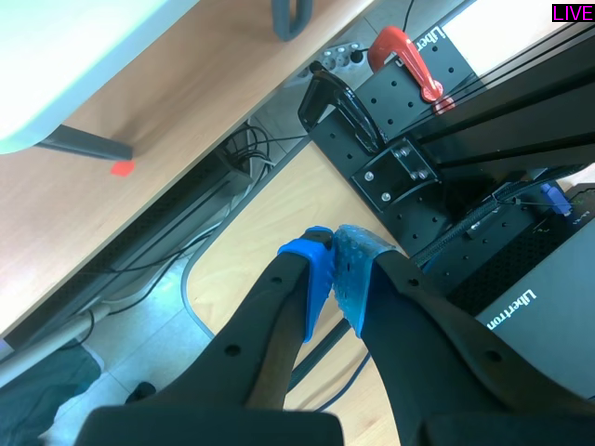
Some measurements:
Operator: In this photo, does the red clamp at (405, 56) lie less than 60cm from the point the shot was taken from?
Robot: Yes.
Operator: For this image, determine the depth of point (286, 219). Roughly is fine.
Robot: About 42cm.
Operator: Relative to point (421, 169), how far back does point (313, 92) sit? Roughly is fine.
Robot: About 9cm.
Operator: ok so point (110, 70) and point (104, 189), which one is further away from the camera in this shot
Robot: Point (104, 189).
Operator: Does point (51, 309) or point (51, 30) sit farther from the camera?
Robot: Point (51, 309).
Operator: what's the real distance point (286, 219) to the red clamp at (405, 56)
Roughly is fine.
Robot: About 22cm.
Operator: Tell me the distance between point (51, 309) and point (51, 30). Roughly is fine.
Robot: About 52cm.
